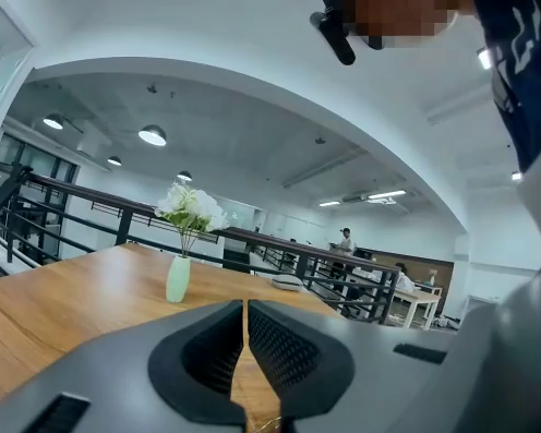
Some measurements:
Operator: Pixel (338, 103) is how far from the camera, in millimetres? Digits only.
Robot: 1299
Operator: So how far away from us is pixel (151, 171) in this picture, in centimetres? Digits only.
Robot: 404.5
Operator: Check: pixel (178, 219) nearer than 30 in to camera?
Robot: Yes
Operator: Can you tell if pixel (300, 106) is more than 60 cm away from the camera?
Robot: Yes
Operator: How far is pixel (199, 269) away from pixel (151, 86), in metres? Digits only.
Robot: 3.322
